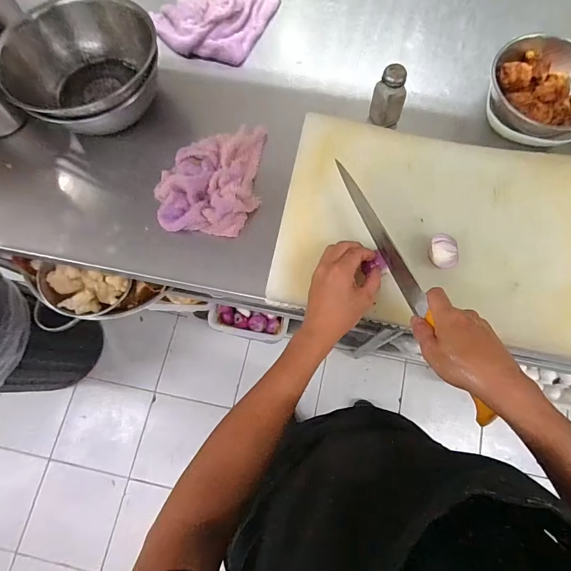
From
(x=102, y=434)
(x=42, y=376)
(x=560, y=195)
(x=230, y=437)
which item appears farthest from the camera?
(x=102, y=434)

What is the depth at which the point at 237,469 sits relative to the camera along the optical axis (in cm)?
33.0

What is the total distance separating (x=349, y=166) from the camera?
0.527 metres

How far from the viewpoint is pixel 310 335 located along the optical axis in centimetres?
41.0

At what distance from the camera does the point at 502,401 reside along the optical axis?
0.317m

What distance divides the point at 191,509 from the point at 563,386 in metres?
1.190

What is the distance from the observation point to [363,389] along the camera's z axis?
1.309m

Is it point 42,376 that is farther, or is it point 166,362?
point 166,362

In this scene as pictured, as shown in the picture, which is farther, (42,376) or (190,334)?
(190,334)

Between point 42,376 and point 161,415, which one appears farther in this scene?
point 161,415

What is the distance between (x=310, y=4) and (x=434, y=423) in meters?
1.327

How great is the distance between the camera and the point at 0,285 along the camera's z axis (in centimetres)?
94.7

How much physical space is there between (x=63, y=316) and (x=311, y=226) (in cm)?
56.5

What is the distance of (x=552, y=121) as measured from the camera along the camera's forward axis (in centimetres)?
50.2

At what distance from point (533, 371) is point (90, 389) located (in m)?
1.547

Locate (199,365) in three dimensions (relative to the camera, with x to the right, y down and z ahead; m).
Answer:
(-0.336, 0.322, 1.425)

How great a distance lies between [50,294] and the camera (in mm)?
744

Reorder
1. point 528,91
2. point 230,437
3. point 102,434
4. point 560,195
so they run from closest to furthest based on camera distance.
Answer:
point 230,437 < point 560,195 < point 528,91 < point 102,434

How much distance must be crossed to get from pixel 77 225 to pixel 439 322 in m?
0.548

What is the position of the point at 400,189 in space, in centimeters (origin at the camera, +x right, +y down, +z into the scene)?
(17.5, -14.4, 52.7)

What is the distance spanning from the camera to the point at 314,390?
4.254ft

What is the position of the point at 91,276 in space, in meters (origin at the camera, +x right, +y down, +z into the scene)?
(-0.395, -0.015, 0.753)

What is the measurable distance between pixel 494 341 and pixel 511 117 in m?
0.376
